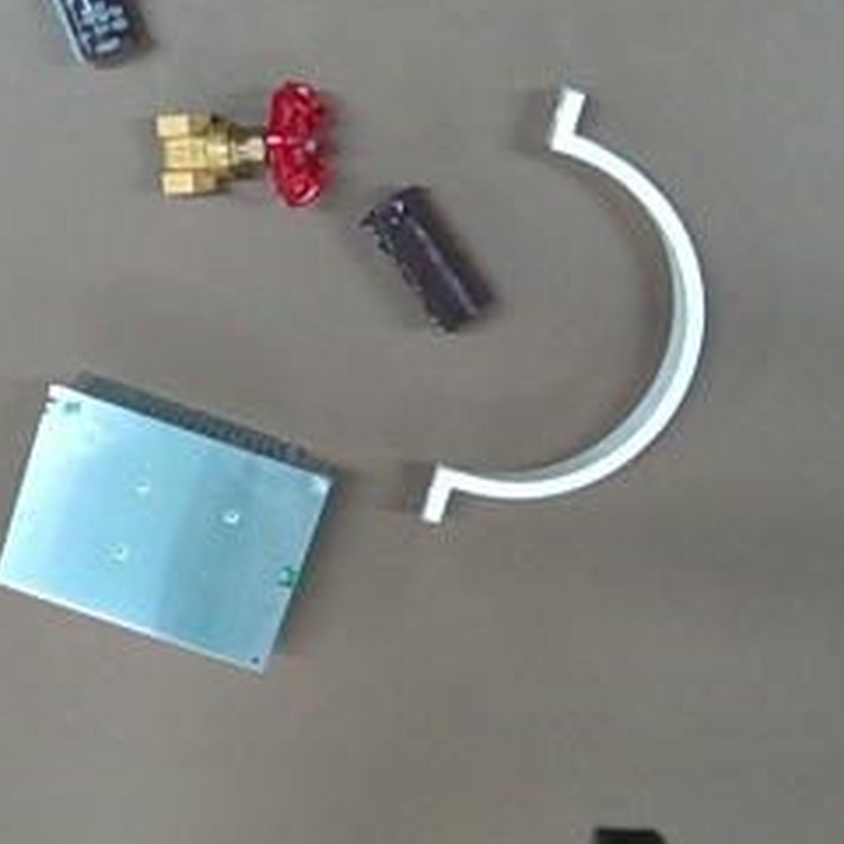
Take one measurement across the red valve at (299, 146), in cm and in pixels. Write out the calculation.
True span ≈ 4.9 cm
Edges: (299, 85), (299, 204)
Apparent span = 204 - 85 = 119 px
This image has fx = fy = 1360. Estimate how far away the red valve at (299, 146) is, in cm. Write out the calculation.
Depth = focal length · true span / apparent span = 1360 · 4.9 / 119 = 56.0 cm
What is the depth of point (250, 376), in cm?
62.7
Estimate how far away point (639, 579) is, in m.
0.634
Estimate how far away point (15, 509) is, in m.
0.650
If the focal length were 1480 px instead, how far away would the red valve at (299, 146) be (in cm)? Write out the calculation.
Depth = focal length · true span / apparent span = 1480 · 4.9 / 119 = 60.9 cm
